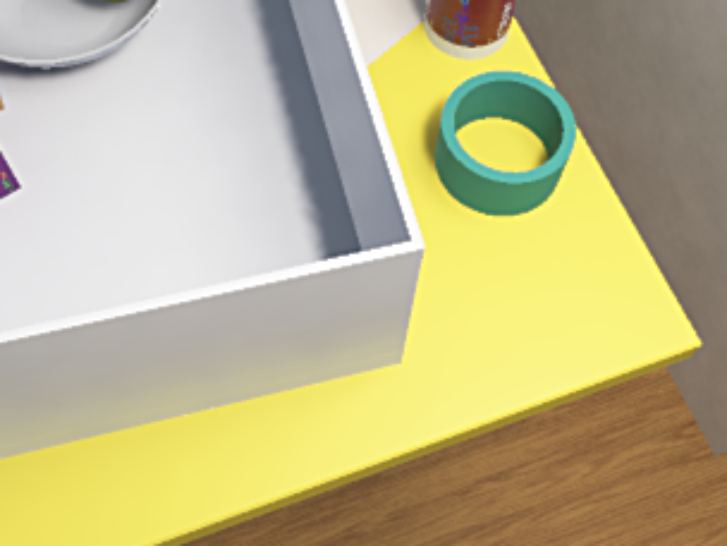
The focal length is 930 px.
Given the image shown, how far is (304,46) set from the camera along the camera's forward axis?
708 mm

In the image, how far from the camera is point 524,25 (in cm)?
135.5

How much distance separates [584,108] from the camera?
1.26 m

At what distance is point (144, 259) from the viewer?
63.9 cm

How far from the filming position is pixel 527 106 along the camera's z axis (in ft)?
2.22

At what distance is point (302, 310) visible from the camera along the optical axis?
1.622 ft

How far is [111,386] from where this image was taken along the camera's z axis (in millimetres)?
522

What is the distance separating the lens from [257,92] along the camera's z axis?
27.60 inches
